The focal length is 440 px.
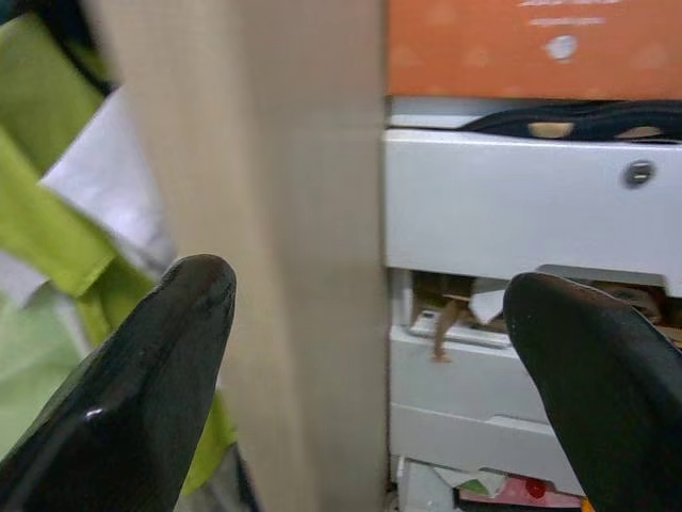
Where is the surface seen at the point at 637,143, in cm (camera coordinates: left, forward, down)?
(-22.6, 32.9, -8.8)

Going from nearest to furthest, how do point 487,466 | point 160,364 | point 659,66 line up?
point 160,364 → point 659,66 → point 487,466

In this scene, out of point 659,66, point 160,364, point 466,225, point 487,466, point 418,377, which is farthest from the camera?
point 487,466

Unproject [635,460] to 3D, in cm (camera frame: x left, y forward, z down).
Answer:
(-4.2, 6.2, 2.9)

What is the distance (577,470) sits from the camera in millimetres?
76

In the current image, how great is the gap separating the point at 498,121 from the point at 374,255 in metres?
0.16

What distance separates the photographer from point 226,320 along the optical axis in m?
0.10

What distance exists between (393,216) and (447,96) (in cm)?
11.4

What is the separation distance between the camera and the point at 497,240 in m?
0.40

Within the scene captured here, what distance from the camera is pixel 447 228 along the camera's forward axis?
1.315ft

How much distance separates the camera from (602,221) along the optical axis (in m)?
0.36

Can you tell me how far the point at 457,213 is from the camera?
0.39 m

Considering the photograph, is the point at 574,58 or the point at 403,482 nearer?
the point at 574,58

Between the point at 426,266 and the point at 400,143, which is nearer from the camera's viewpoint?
the point at 400,143

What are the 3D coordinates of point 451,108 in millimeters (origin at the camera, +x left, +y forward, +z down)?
(-90, 358, -125)

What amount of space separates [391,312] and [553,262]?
0.620 feet

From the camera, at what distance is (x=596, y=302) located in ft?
0.25

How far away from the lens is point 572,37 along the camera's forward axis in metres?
0.31

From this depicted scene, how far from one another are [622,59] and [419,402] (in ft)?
1.47

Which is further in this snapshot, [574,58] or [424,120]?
[424,120]

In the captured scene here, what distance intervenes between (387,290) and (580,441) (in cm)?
41.5

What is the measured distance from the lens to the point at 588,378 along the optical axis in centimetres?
7.1
